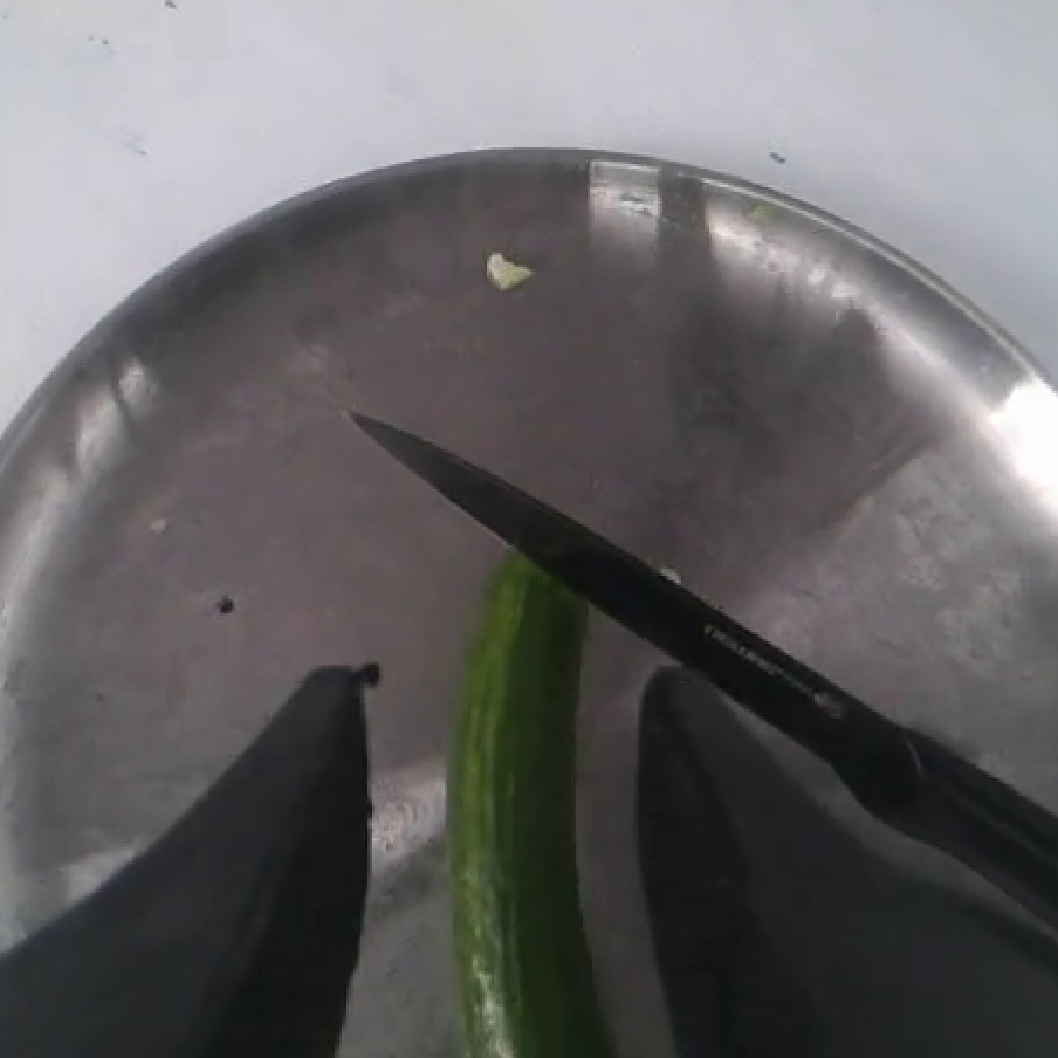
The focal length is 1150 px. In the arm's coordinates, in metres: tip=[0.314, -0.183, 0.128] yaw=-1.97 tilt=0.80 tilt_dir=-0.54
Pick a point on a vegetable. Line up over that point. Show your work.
Vegetable: pixel (518, 850)
Where the gripper would land: (409, 853)
Error right in the image ≈ 0.018 m
Error up in the image ≈ -0.001 m
Image right, in the arm's axes = (cos(yaw), sin(yaw)) = (cos(-1.97), sin(-1.97)) = (-0.389, -0.921)
Image up, in the arm's axes = (-sin(yaw), cos(yaw)) = (0.921, -0.389)
Move = error right · image right + error up · image up = 0.018 · (-0.389, -0.921) + (-0.001) · (0.921, -0.389) = (-0.008, -0.016) m
New position = tip + move = (0.314, -0.183) + (-0.008, -0.016) = (0.306, -0.199) m
Length of the move = √((-0.008)² + (-0.016)²) = 0.018 m
Lined up to begin with (within 0.02 m)? 0.018 < 0.02, so yes
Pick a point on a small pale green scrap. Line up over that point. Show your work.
Small pale green scrap: pixel (506, 275)
Where the gripper would land: (409, 853)
Error right in the image ≈ 0.018 m
Error up in the image ≈ 0.130 m
Image right, in the arm's axes = (cos(yaw), sin(yaw)) = (cos(-1.97), sin(-1.97)) = (-0.389, -0.921)
Image up, in the arm's axes = (-sin(yaw), cos(yaw)) = (0.921, -0.389)
Move = error right · image right + error up · image up = 0.018 · (-0.389, -0.921) + 0.130 · (0.921, -0.389) = (0.113, -0.067) m
New position = tip + move = (0.314, -0.183) + (0.113, -0.067) = (0.427, -0.250) m
Length of the move = √(0.113² + (-0.067)²) = 0.131 m
Lined up to begin with (within 0.02 m)? 0.131 ≥ 0.02, so no
